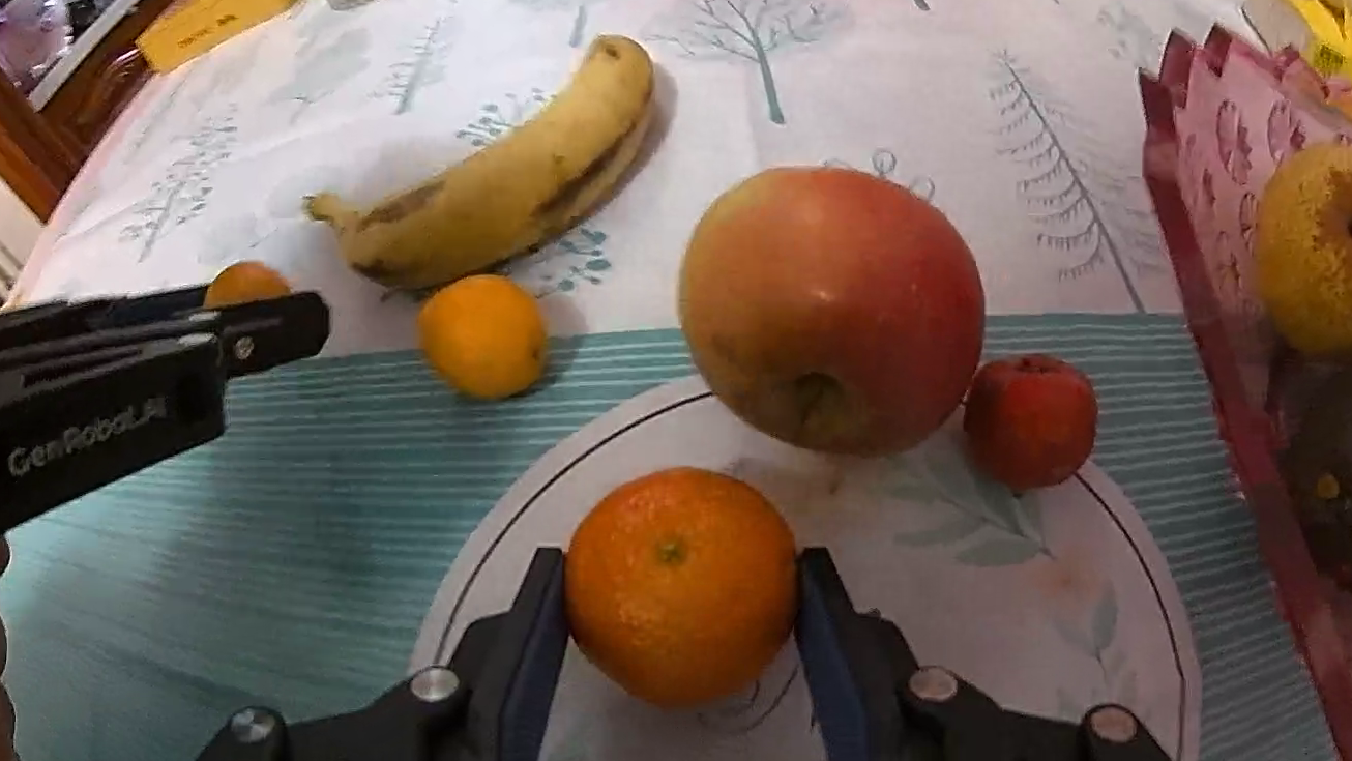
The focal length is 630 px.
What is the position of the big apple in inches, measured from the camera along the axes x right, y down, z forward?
(1.1, -0.6, 4.4)
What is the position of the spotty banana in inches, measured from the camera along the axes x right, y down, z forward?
(-2.0, -2.5, 6.9)
